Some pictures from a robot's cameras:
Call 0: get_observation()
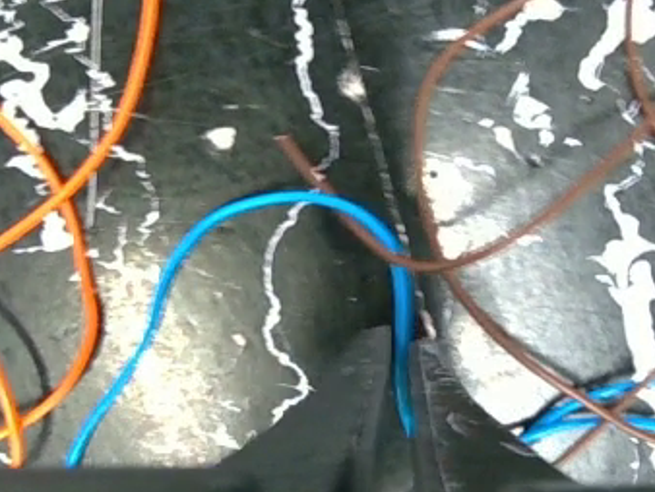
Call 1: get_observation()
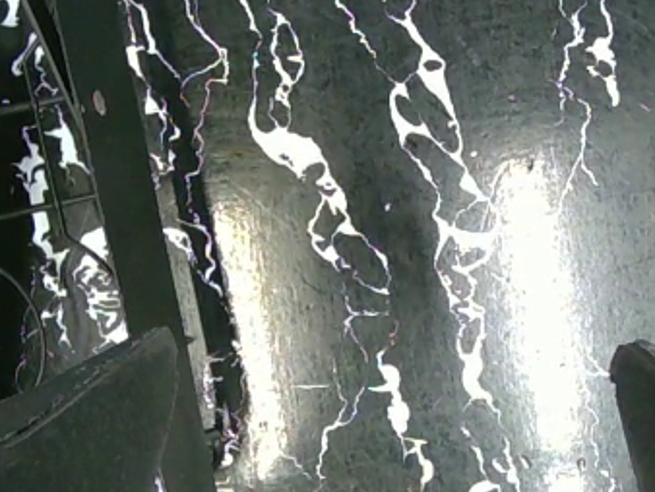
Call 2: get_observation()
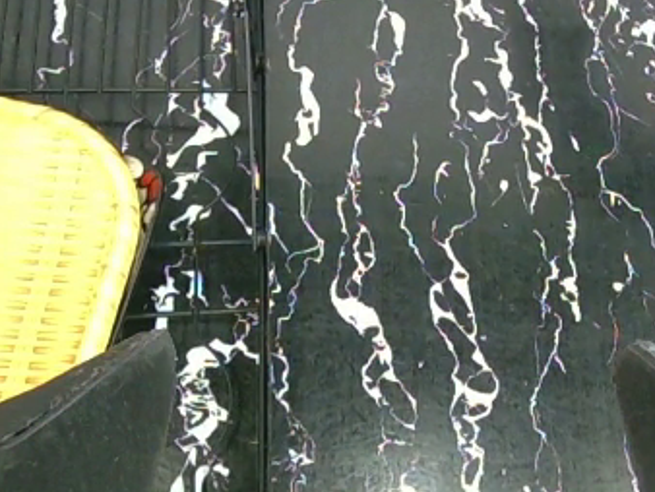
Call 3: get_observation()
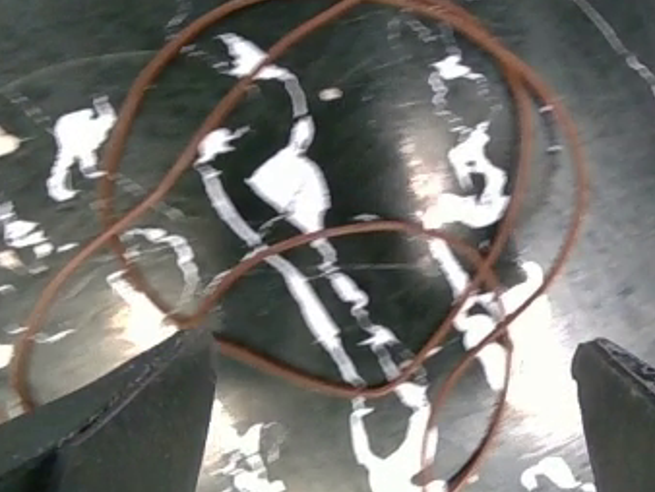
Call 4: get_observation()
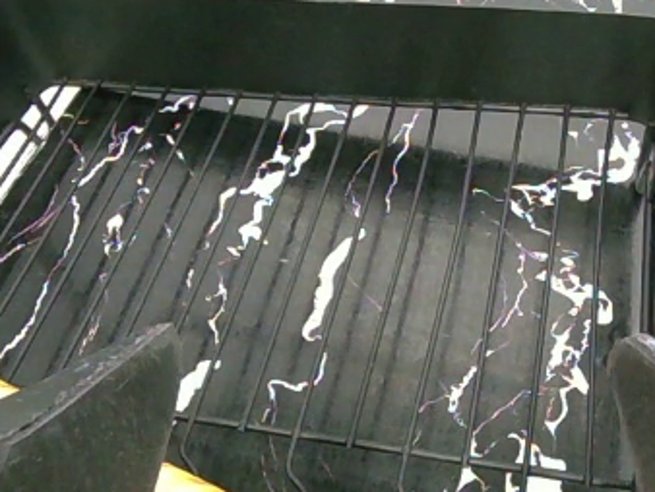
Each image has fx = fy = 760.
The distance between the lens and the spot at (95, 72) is 36 cm.
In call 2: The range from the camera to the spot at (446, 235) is 43 cm.
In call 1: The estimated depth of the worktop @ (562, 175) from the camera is 29 cm.
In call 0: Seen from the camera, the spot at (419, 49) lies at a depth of 14 cm.
